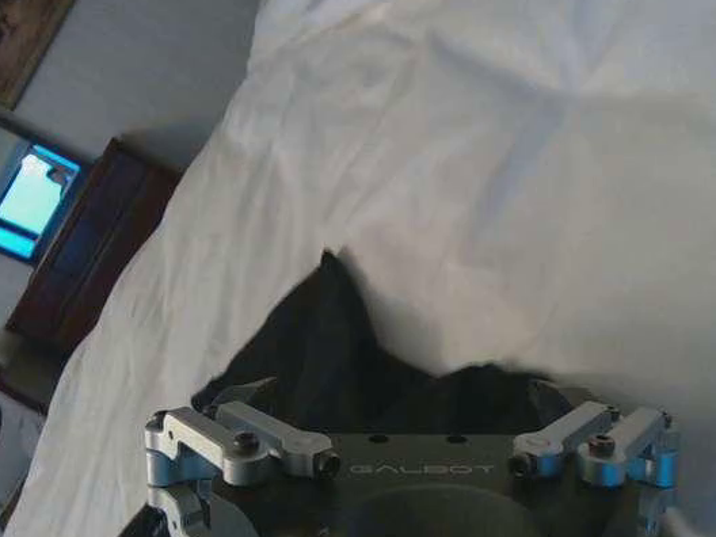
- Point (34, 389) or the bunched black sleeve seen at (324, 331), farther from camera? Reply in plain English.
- Between point (34, 389) and the bunched black sleeve seen at (324, 331), the object deeper in the scene is point (34, 389).
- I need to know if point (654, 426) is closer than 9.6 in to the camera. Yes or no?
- Yes
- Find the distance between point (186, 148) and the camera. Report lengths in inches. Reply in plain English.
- The camera sees point (186, 148) at a depth of 128.3 in.
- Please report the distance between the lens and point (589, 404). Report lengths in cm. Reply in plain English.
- From where the picture was taken, point (589, 404) is about 15.0 cm away.
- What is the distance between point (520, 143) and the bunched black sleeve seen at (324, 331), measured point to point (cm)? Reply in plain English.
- Measured point to point, point (520, 143) and the bunched black sleeve seen at (324, 331) are 17.0 cm apart.
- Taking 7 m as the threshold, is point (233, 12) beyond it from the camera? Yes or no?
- No
